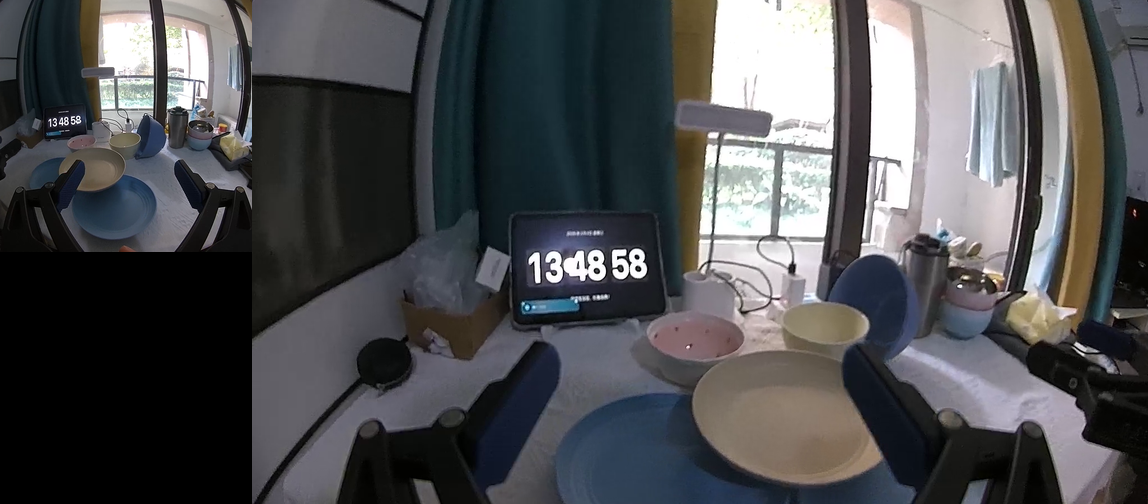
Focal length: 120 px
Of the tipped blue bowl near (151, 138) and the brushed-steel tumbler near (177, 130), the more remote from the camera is the brushed-steel tumbler.
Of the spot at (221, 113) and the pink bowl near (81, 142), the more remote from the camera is the spot at (221, 113).
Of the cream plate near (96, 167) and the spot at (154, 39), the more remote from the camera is the spot at (154, 39).
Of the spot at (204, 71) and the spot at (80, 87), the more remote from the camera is the spot at (204, 71).
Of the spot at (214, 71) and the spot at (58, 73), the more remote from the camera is the spot at (214, 71).
